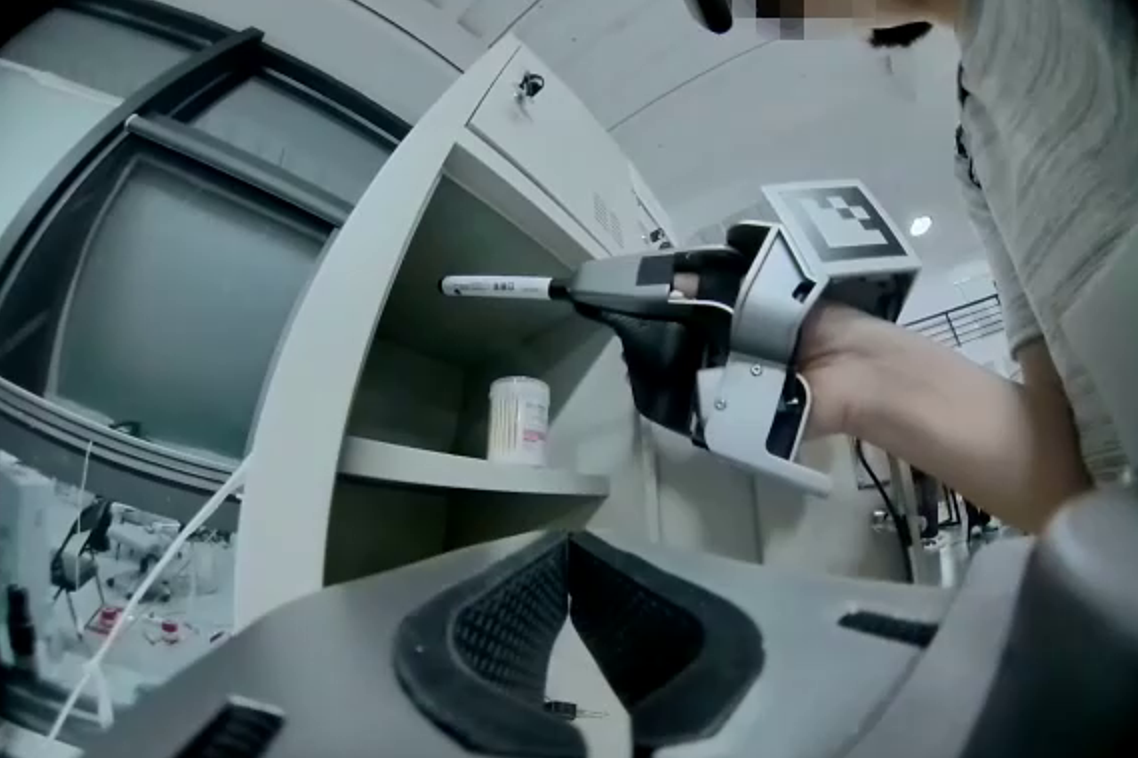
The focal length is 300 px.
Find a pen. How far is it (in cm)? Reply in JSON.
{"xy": [501, 285], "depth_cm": 20.5}
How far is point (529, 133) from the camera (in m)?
0.26
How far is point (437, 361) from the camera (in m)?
0.57
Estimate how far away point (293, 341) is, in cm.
8.7
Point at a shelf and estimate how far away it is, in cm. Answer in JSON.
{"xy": [453, 465], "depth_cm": 18.8}
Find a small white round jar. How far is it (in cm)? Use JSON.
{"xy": [517, 415], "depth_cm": 25.1}
